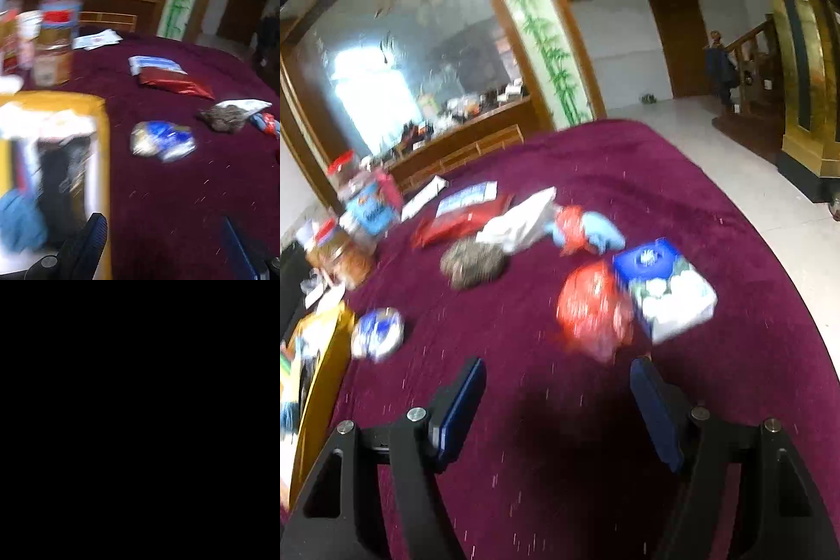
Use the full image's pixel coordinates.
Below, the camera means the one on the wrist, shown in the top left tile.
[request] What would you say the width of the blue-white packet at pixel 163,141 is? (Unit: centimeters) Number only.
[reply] 5.4
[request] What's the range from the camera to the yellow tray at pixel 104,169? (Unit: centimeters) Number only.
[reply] 22.3
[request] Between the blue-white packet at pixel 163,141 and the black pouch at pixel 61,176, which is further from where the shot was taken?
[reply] blue-white packet
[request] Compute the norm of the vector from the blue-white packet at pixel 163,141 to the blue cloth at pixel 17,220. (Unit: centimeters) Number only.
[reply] 20.5
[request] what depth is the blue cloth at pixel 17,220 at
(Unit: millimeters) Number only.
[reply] 167
